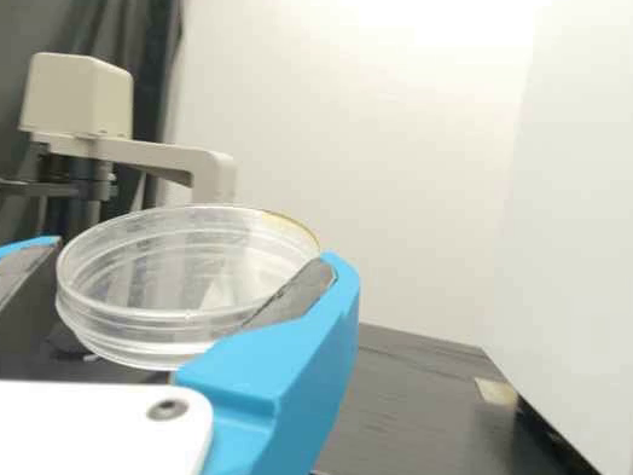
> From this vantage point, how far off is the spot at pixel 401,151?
Depth: 106.9 cm.
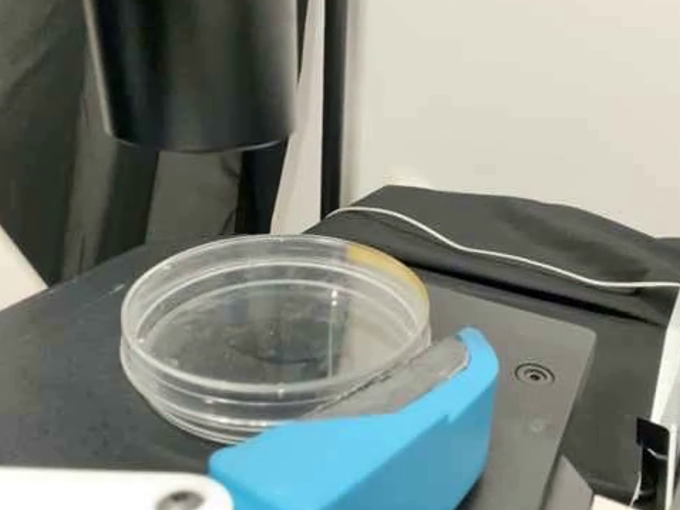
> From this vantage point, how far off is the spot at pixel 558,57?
Depth: 75.7 cm.
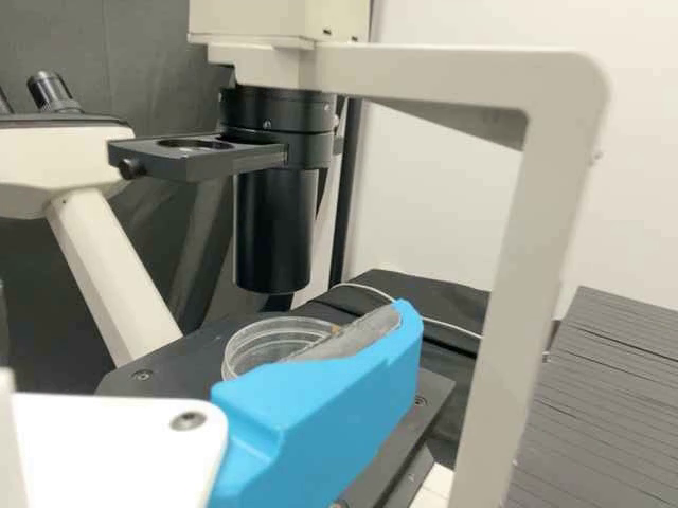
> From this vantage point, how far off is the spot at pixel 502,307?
Depth: 18.9 cm.
